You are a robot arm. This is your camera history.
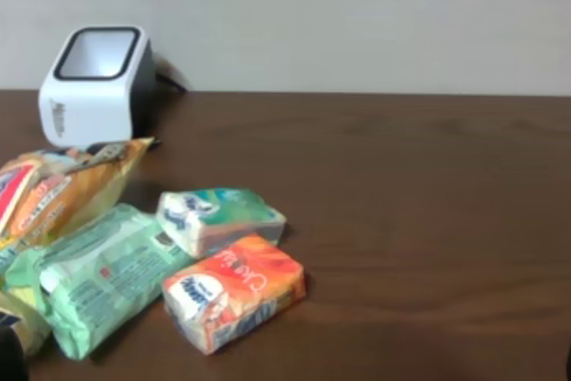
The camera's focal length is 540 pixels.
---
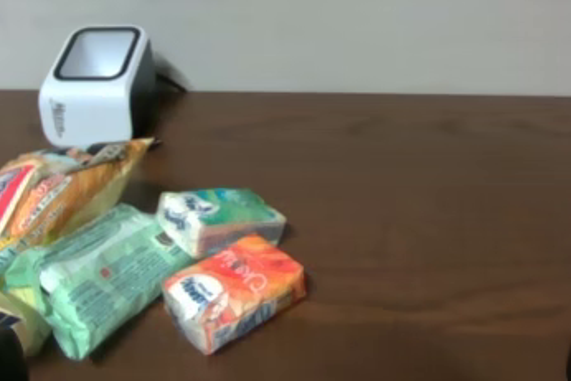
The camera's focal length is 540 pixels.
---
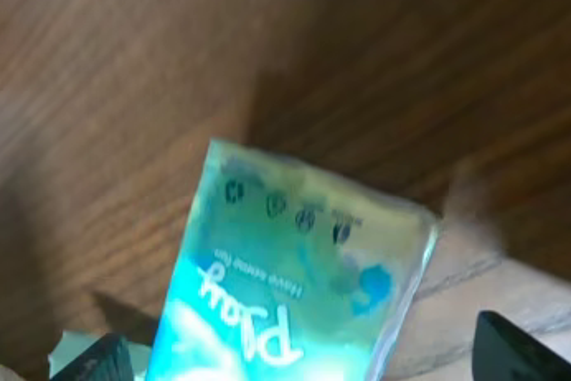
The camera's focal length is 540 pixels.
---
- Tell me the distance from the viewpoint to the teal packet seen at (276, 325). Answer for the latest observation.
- 105 mm
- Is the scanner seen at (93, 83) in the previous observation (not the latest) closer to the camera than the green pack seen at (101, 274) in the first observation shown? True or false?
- false
